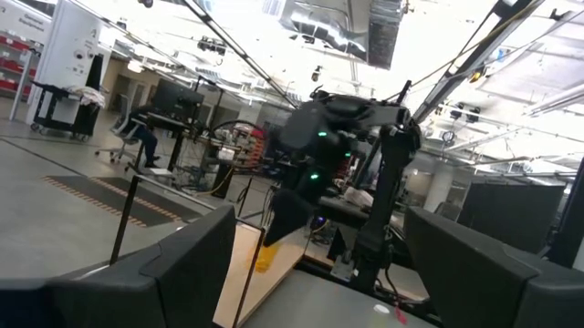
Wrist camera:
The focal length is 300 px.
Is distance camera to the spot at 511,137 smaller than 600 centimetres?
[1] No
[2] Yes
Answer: 2
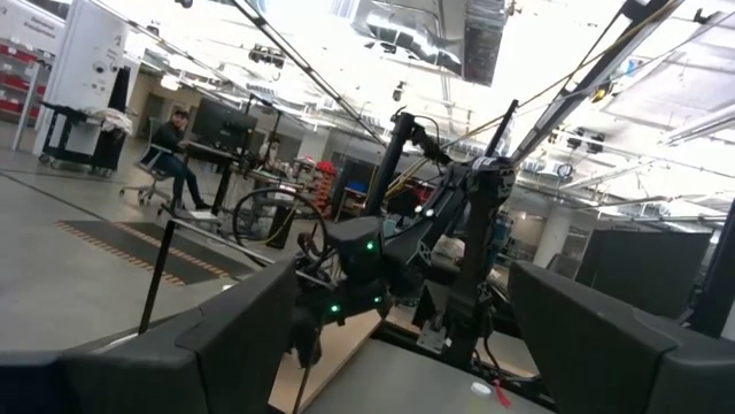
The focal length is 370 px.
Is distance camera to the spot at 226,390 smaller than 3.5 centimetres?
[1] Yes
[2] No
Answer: 2
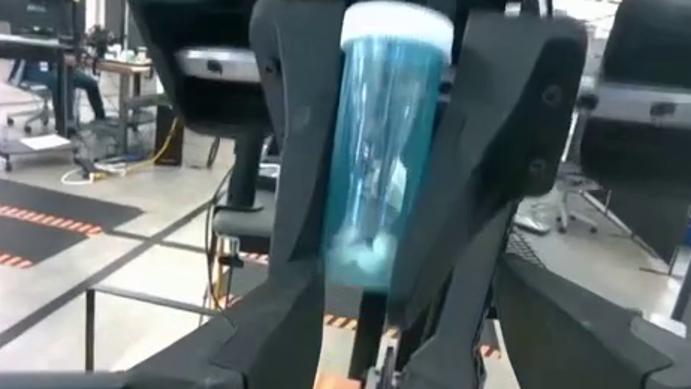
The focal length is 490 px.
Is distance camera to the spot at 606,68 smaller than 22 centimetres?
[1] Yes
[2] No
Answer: 1
